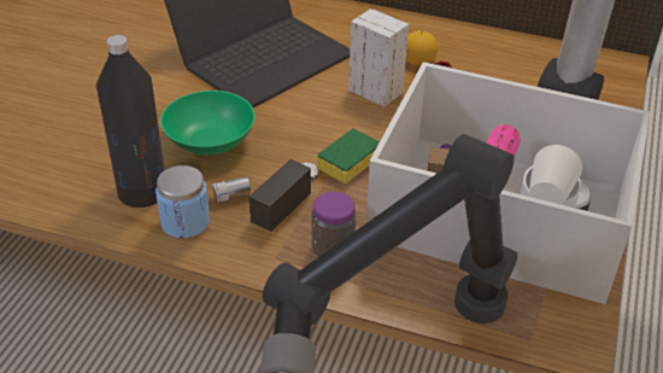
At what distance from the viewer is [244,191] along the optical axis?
4.929 feet

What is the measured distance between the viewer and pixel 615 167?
152.7 cm

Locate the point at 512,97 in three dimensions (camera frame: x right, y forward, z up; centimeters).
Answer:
(32.2, 151.3, 15.8)

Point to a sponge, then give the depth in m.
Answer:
(347, 156), 1.554 m

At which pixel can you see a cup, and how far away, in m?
(555, 174), 1.299 m

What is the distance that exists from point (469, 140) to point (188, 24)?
93.3cm

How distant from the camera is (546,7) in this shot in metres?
1.900

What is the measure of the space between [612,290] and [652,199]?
60.21 inches

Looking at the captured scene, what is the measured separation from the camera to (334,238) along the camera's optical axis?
1.363m

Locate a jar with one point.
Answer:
(332, 220)

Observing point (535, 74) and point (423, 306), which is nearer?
point (423, 306)

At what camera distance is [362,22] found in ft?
5.454

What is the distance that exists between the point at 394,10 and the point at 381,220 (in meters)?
1.074

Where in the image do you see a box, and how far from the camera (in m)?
[377, 57], 1.670 m

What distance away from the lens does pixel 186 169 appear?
1.422 metres

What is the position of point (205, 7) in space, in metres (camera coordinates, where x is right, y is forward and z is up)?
(-0.266, 1.811, 0.377)

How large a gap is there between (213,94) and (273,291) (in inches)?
26.79

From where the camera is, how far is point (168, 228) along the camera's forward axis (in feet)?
4.689

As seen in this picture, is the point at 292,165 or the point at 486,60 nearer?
the point at 292,165

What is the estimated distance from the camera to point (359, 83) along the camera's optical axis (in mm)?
1741
